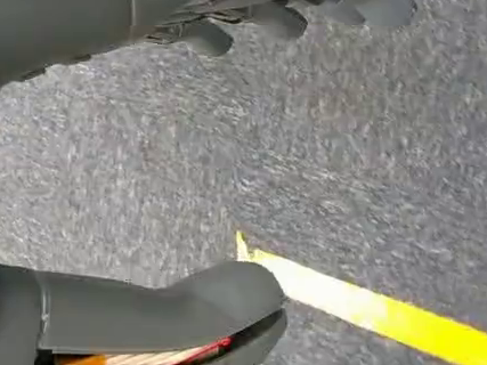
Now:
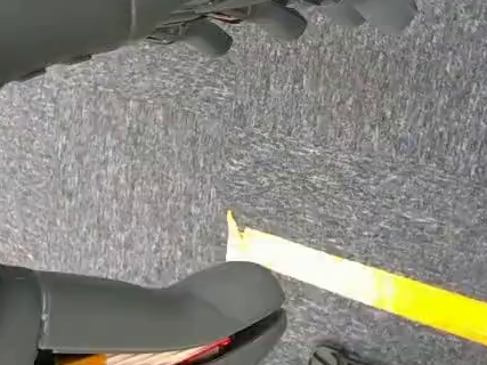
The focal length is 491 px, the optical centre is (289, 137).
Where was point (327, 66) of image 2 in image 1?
[345, 92]
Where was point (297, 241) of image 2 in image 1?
[308, 265]
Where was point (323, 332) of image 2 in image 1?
[331, 359]
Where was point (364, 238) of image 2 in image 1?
[376, 266]
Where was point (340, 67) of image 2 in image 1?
[358, 94]
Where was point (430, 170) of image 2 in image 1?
[445, 201]
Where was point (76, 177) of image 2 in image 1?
[85, 189]
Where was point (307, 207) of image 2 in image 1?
[319, 231]
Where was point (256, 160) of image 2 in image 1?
[268, 182]
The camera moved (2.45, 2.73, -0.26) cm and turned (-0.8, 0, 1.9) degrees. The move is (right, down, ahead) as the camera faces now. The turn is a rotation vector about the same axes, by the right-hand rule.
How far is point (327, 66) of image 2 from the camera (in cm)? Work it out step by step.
Match in image 1: (345, 92)
Lens distortion: small
With the camera's turn undone = (345, 92) rotated by (0.8, 0, -1.9) degrees = (343, 83)
Parallax in y = 83 - 66 = 17 px
Pixels from centre = 83 - 137 = -54 px
Depth = (focal length * move down - pixels from centre * move ahead) / parallax = (491 * 2.73 - (-54) * (-0.26)) / 17 = (1340.43 - 14.04) / 17 = 1326.39 / 17 = 78.0 cm
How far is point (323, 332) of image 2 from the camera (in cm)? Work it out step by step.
Match in image 1: (331, 359)
Lens distortion: small
With the camera's turn undone = (331, 359) rotated by (0.8, 0, -1.9) degrees = (338, 349)
Parallax in y = 349 - 332 = 17 px
Pixels from centre = 349 - 137 = 212 px
Depth = (focal length * move down - pixels from centre * move ahead) / parallax = (491 * 2.73 - 212 * (-0.26)) / 17 = (1340.43 - (-55.12)) / 17 = 1395.55 / 17 = 82.1 cm
